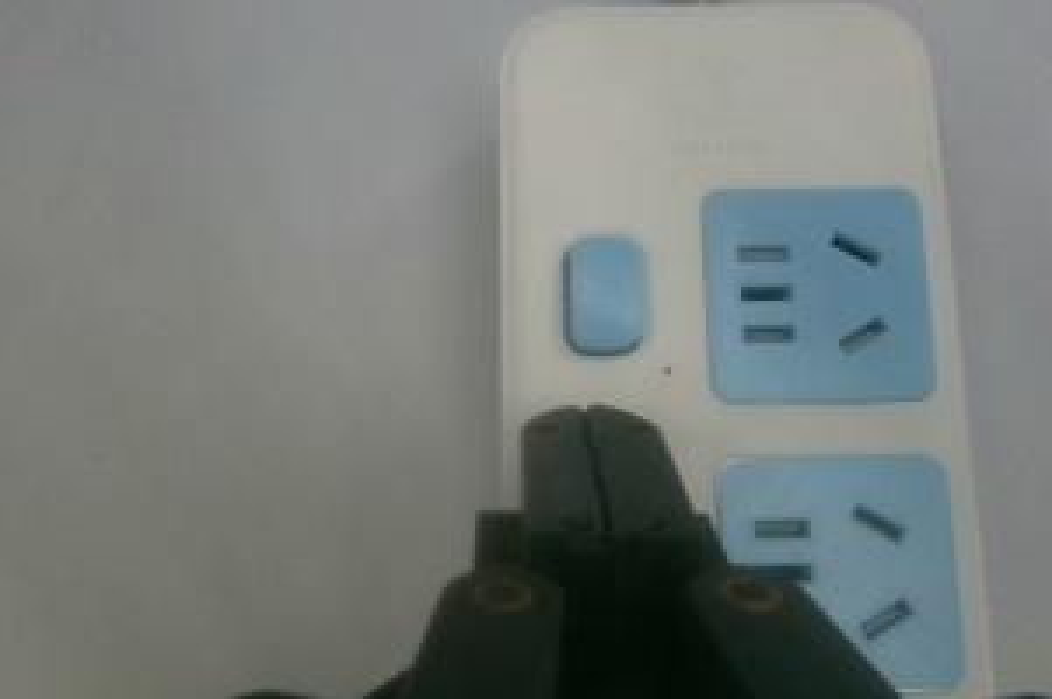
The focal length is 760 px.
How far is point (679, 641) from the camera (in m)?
0.073
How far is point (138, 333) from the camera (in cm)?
14.8
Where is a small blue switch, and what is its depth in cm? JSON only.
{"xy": [602, 260], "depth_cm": 11.7}
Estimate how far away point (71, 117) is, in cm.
15.5
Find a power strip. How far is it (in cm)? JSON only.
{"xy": [732, 284], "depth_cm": 11.8}
